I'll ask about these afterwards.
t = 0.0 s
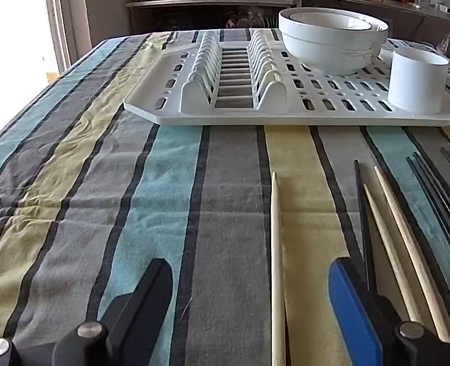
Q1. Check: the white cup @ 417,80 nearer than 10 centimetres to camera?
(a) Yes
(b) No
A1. (b)

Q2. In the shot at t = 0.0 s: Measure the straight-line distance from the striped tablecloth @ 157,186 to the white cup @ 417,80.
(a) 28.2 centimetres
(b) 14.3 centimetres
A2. (a)

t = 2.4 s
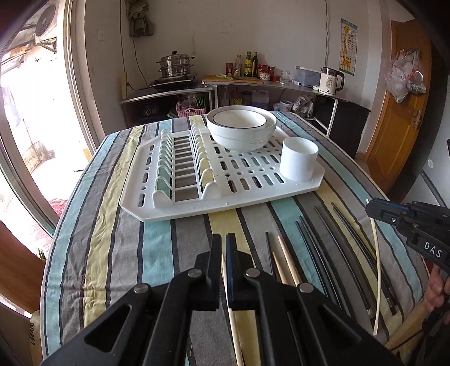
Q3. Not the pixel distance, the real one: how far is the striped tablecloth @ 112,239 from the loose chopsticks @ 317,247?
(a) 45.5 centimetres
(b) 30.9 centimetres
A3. (b)

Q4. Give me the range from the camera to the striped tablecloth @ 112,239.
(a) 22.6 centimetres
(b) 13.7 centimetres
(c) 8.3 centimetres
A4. (a)

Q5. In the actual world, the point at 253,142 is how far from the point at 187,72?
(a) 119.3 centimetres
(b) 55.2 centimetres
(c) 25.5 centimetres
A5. (a)

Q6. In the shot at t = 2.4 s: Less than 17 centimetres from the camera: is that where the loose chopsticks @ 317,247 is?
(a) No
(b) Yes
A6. (a)

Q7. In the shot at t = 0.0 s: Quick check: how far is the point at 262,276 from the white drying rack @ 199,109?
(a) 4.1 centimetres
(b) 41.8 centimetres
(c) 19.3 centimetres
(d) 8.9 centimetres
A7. (c)

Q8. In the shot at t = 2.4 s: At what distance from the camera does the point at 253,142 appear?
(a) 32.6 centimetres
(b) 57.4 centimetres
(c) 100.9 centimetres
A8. (a)

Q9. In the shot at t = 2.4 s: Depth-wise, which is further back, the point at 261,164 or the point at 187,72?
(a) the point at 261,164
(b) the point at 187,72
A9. (b)

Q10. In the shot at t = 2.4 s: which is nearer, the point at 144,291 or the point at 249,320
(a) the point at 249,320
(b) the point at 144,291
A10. (b)

